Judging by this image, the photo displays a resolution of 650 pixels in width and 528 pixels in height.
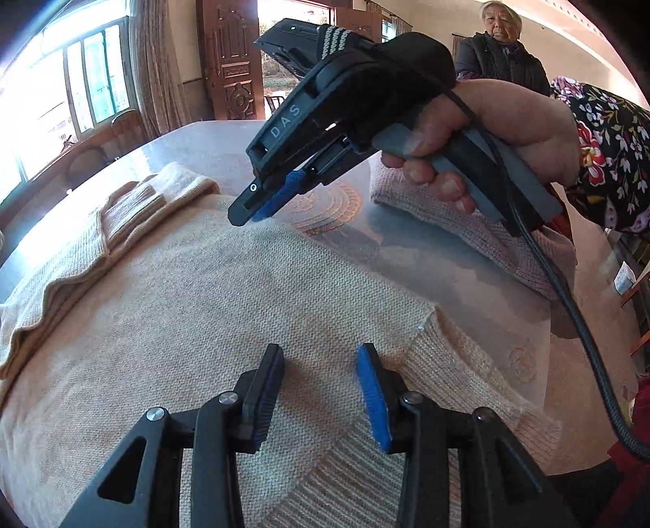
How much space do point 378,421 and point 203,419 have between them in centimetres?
6.0

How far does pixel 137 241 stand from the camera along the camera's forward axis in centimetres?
19.9

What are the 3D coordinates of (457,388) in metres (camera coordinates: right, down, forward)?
(0.080, 0.061, 0.121)

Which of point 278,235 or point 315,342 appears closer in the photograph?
point 315,342

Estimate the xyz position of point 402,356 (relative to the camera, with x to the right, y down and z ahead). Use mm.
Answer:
(47, 43, 136)

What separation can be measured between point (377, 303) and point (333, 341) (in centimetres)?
3.8

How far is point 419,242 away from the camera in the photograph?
7.85 inches

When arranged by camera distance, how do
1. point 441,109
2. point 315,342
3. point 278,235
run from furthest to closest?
point 278,235, point 315,342, point 441,109

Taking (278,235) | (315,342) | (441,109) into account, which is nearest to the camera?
(441,109)

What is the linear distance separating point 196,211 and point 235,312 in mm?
140

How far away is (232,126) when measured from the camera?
1.735ft

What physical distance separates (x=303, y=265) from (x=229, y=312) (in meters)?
0.059

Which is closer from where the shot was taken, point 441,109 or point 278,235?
point 441,109

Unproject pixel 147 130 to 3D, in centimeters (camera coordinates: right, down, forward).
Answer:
(-183.1, -161.1, 179.4)

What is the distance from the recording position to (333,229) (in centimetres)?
20.9

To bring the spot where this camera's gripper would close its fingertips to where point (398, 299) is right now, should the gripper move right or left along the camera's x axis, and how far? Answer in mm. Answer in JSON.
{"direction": "right", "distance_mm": 51}

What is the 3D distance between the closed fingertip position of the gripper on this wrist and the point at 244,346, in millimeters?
43

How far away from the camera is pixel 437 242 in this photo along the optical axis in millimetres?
200

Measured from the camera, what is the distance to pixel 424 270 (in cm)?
17.9

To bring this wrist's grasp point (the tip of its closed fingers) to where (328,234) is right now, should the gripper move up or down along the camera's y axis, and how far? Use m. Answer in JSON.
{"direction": "up", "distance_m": 0.075}

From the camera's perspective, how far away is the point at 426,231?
20.9 centimetres

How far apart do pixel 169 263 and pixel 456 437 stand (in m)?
0.216

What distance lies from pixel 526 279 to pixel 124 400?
314 millimetres

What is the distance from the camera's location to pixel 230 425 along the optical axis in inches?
2.74

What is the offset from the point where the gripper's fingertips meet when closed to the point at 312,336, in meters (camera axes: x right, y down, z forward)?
(-0.005, -0.004, 0.010)

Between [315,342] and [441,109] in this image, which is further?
[315,342]

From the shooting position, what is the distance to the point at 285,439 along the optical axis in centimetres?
10.9
